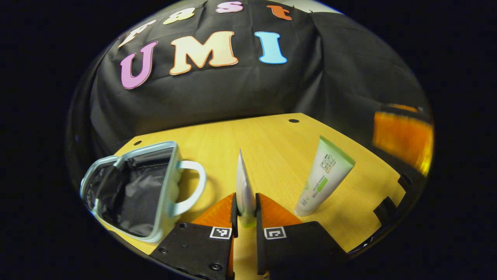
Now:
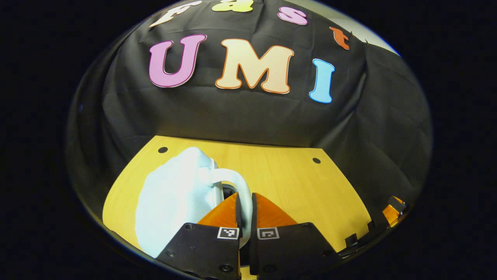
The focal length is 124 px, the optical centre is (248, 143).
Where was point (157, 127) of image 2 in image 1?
[135, 128]
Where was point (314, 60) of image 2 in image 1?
[256, 33]
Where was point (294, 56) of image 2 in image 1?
[235, 34]
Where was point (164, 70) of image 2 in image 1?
[131, 75]
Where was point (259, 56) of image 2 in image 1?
[202, 43]
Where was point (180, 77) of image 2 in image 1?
[143, 76]
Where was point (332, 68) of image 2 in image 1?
[277, 35]
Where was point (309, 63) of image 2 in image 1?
[251, 36]
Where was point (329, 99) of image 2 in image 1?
[284, 60]
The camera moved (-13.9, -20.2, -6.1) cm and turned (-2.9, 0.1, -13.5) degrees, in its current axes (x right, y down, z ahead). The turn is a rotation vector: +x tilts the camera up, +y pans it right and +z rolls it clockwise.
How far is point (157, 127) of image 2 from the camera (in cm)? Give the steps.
Same point in image 1: (135, 128)
Lens distortion: too large to triangulate
Estimated depth ≈ 57.4 cm
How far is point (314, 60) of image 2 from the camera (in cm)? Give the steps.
Same point in image 1: (256, 33)
Lens distortion: too large to triangulate
Estimated depth ≈ 43.8 cm
